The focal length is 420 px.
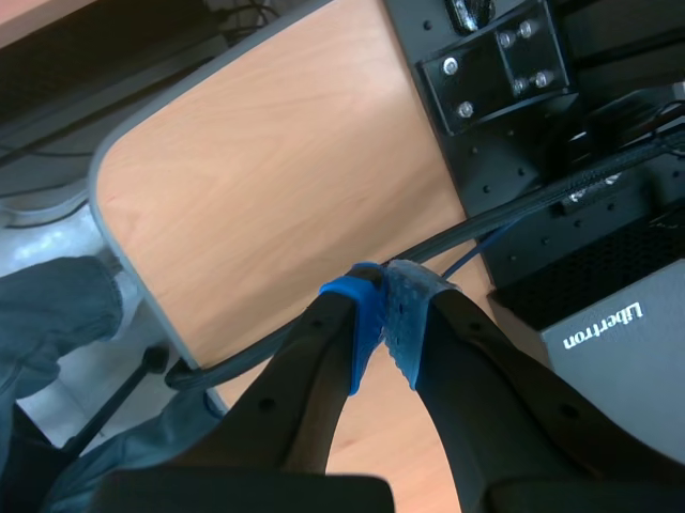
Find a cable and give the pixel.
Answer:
(482, 230)

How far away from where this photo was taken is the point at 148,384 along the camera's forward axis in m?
1.04

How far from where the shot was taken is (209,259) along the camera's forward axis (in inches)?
11.94

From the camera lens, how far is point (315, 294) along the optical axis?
0.32 metres

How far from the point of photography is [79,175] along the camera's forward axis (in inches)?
34.26

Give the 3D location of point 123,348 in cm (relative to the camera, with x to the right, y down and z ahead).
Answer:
(-53.7, 20.4, 101.0)

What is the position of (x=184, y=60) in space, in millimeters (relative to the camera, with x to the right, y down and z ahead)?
(-176, -223, 455)

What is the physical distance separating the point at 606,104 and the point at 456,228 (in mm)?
113

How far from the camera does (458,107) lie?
0.29 meters

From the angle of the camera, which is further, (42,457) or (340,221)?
(42,457)

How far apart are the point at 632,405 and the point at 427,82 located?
270mm

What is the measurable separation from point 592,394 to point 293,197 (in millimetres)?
251

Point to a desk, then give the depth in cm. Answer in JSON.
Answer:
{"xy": [267, 182], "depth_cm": 29.5}

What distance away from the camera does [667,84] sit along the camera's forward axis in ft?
0.63

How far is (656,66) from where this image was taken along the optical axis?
19.2cm

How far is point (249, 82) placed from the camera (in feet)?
0.91

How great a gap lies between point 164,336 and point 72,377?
245 millimetres

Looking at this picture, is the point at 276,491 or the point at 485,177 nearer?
the point at 276,491

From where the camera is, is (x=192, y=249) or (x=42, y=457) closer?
(x=192, y=249)
